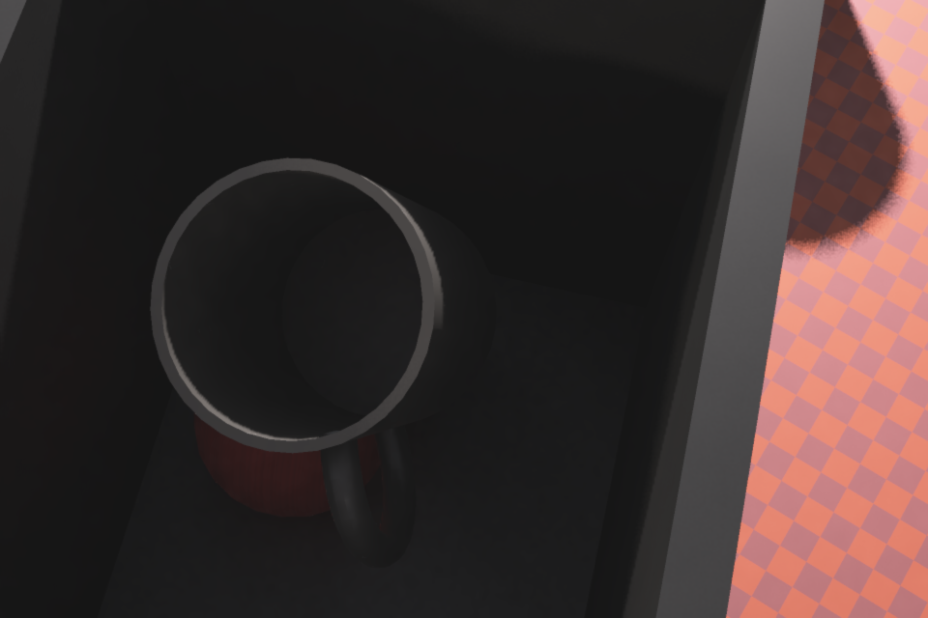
<question>Guess how far the surface at (366, 555) is from the lens.
[a] 8.1 in
[b] 37.1 in
[c] 13.4 in
[d] 22.3 in</question>
<answer>c</answer>
<question>What's the range from the camera to the surface at (419, 560)?
[a] 42.1 in
[b] 12.6 in
[c] 28.2 in
[d] 18.9 in</question>
<answer>d</answer>
<question>Quick check: how far is the surface at (813, 552) from the surface at (419, 560)?
[a] 5.8 in
[b] 1.9 in
[c] 3.3 in
[d] 10.2 in</question>
<answer>a</answer>
<question>What's the camera's distance to the surface at (813, 552)?
[a] 19.1 in
[b] 6.6 in
[c] 11.2 in</question>
<answer>a</answer>
<question>Estimate depth: the surface at (114, 590).
[a] 18.7 in
[b] 10.6 in
[c] 32.9 in
[d] 6.0 in</question>
<answer>a</answer>
<question>How far does the surface at (578, 508) lie from the point of view of this shot?
[a] 36.3 in
[b] 10.1 in
[c] 19.2 in
[d] 5.3 in</question>
<answer>c</answer>
<question>What is the depth value of the surface at (535, 314)?
[a] 20.2 in
[b] 56.4 in
[c] 33.8 in
[d] 94.2 in</question>
<answer>a</answer>
<question>How distant is the surface at (618, 336) from the surface at (114, 590)?
[a] 4.7 in
[b] 8.4 in
[c] 15.0 in</question>
<answer>b</answer>
